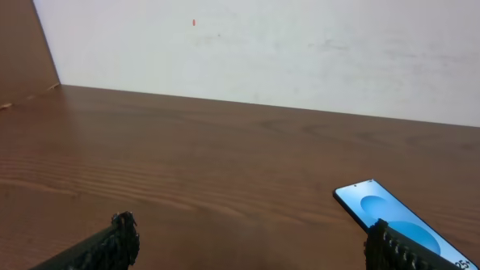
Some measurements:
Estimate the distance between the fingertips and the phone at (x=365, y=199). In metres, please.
roughly 0.293 metres
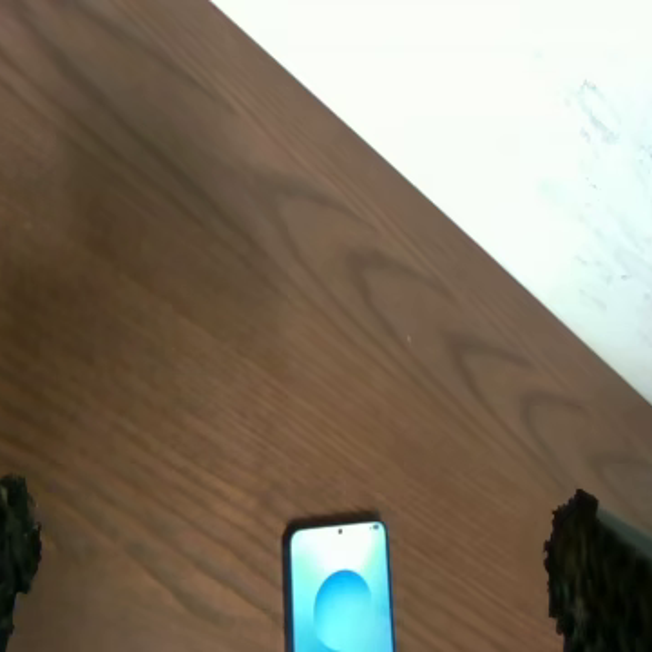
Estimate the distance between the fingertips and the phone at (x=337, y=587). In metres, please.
roughly 0.287 metres
